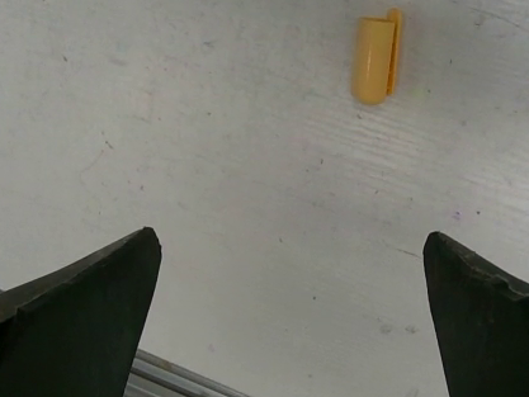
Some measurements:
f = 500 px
Compute the lateral displacement of the orange cap from the center of the fingertips.
A) 4 centimetres to the left
B) 4 centimetres to the right
B
Tell me whether the jaws would still fall short of the orange cap once pushed 30 centimetres along their axis.
A) No
B) Yes
A
